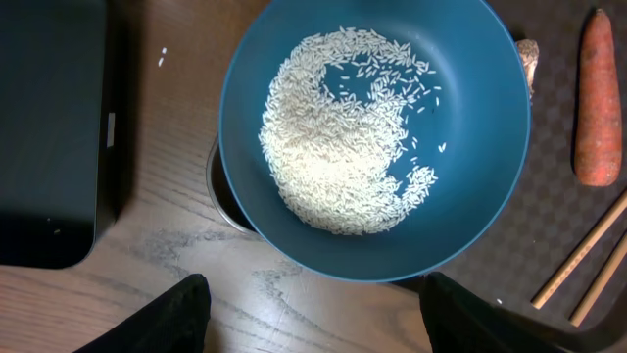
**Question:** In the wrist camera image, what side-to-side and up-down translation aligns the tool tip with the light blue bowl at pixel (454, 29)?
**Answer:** Slide 0.094 meters right and 0.067 meters up.

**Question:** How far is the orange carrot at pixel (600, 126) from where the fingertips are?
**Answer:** About 0.273 meters.

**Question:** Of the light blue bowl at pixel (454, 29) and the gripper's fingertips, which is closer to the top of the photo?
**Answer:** The light blue bowl at pixel (454, 29) is nearer the top of the photo than the gripper's fingertips.

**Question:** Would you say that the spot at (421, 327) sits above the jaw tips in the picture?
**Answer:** No.

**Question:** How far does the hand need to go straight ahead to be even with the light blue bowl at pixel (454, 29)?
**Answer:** 0.168 meters in the pointing direction.

